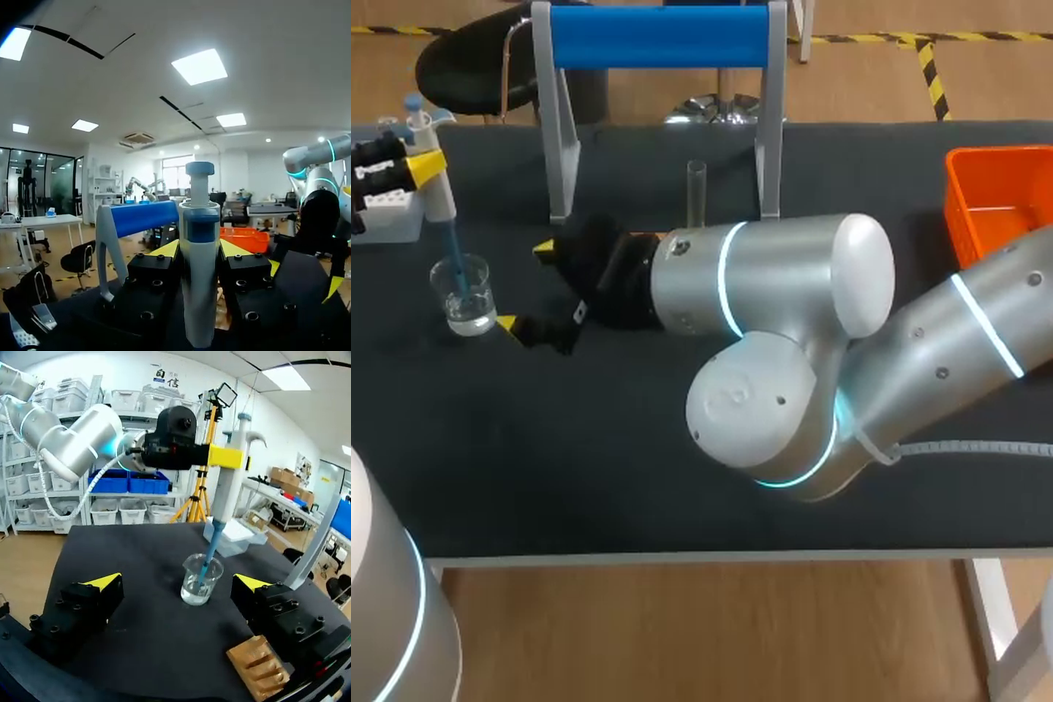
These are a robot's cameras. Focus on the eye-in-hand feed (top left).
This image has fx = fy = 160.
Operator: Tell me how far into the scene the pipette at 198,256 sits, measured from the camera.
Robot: ~0.09 m
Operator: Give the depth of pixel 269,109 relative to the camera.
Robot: ~2.52 m
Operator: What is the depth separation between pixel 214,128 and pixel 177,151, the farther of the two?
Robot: ~1.87 m
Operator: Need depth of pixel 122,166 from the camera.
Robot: ~5.39 m
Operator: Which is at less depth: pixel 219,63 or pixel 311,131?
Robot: pixel 219,63
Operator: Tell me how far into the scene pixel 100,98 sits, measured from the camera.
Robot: ~2.30 m
